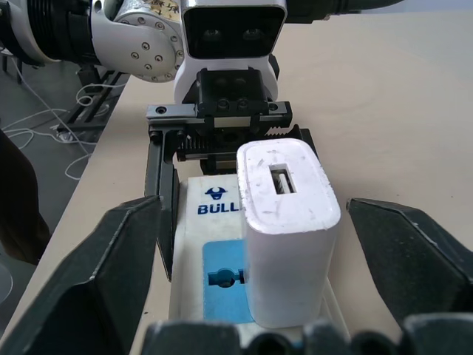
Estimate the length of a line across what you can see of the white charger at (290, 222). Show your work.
True size ≈ 6.0 cm
Edge pixels: (285, 138), (298, 325)
Apparent size = √((298 − 285)² + (325 − 138)²) = 187 px
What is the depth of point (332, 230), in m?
0.071
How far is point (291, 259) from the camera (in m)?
0.077
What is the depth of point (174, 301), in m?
0.104
